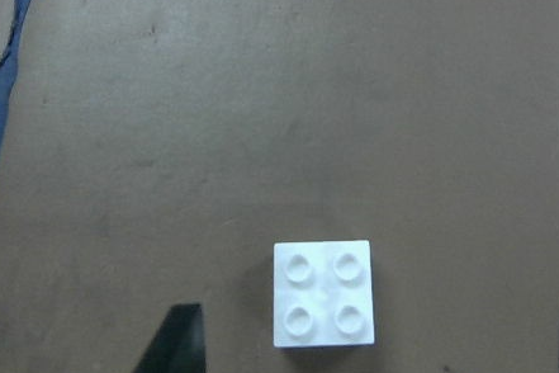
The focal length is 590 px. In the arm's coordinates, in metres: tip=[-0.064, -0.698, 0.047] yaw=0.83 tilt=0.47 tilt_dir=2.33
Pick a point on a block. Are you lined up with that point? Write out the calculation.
Block: at (323, 278)
Spot straight below the gripper: (372, 322)
Offset right in the image ≈ -0.016 m
Offset up in the image ≈ 0.013 m
Image right, in the arm's axes = (cos(yaw), sin(yaw)) = (cos(0.83), sin(0.83)) = (0.675, 0.738)
Image up, in the arm's axes = (-sin(yaw), cos(yaw)) = (-0.738, 0.675)
Move = offset right · image right + offset up · image up = -0.016 · (0.675, 0.738) + 0.013 · (-0.738, 0.675) = (-0.020, -0.003) m
Goal = tip + move = (-0.064, -0.698) + (-0.020, -0.003) = (-0.084, -0.701) m
Length of the move = √((-0.020)² + (-0.003)²) = 0.02022 m
Lined up (within 0.02 m)? 0.02022 ≥ 0.02, so no
